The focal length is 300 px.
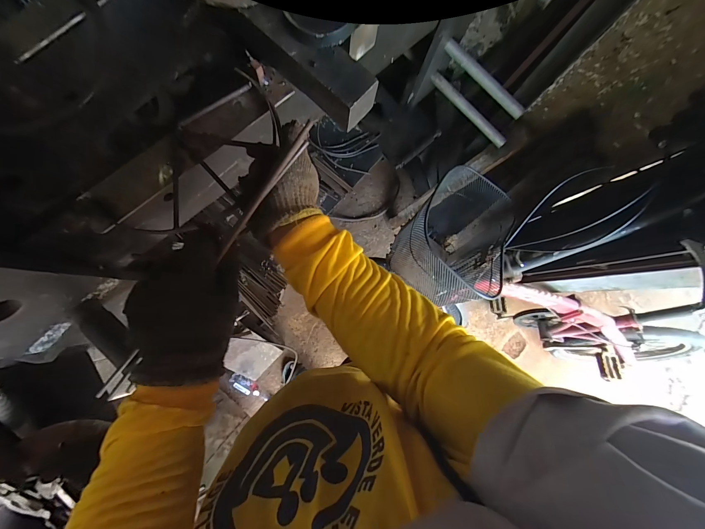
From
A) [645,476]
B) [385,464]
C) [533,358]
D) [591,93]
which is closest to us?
[645,476]

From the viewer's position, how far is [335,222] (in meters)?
1.33

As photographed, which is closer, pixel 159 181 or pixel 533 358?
pixel 159 181

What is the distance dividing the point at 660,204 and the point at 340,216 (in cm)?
103.0

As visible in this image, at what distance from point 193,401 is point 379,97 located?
995mm

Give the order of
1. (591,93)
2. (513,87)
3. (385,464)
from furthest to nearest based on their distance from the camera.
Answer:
(513,87)
(591,93)
(385,464)

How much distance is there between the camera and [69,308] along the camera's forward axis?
0.34 metres

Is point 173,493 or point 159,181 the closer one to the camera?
point 173,493

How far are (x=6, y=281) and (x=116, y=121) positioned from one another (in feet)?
1.25

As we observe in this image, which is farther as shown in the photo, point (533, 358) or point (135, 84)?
point (533, 358)

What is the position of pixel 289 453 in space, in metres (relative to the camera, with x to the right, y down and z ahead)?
(-0.055, 0.165, 0.260)

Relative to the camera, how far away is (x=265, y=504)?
0.765ft

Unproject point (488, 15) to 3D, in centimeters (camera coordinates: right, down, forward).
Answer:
(39.0, -71.4, 85.3)

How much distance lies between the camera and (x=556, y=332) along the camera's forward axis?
1.10m

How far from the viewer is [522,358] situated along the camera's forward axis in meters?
1.39

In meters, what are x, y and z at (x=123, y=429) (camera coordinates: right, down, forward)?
(-0.187, 0.135, 0.243)

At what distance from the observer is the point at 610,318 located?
963 mm

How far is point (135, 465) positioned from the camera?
23.4 cm

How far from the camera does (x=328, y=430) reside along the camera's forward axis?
0.27m

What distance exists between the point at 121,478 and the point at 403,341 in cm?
25.2

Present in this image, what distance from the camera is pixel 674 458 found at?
13.9cm

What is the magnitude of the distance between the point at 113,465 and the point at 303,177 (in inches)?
11.63

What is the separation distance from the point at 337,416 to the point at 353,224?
3.606 ft
